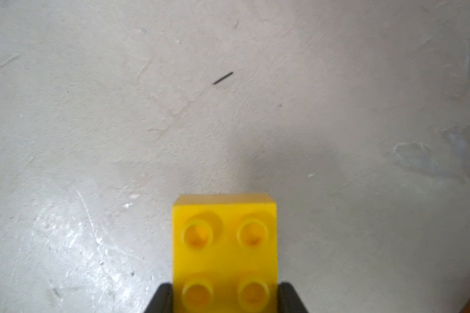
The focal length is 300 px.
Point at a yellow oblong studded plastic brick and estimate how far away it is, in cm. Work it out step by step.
Pixel: (224, 226)
Edge pixels: (174, 299), (275, 298)
Size in pixels = √((275 − 174)² + (299 − 298)²) = 101 px
Actual size ≈ 2.9 cm
Distance = focal length × actual size ÷ size in pixels = 300 × 2.9 ÷ 101 = 8.6 cm
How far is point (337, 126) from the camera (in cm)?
15.2
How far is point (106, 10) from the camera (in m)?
0.150
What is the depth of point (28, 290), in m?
0.147
